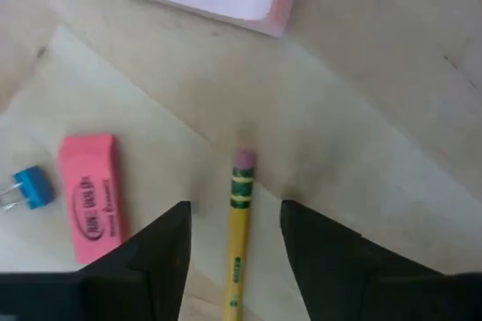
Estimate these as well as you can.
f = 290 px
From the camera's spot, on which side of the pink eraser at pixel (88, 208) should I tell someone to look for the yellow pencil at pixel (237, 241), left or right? right
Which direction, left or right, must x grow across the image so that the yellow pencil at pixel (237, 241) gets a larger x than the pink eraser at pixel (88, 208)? right
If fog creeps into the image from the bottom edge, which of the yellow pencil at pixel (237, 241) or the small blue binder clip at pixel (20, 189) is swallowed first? the yellow pencil
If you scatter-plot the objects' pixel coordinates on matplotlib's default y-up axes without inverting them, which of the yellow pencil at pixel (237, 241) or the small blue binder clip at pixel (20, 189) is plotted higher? the yellow pencil
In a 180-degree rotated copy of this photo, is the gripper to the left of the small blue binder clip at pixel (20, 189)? yes
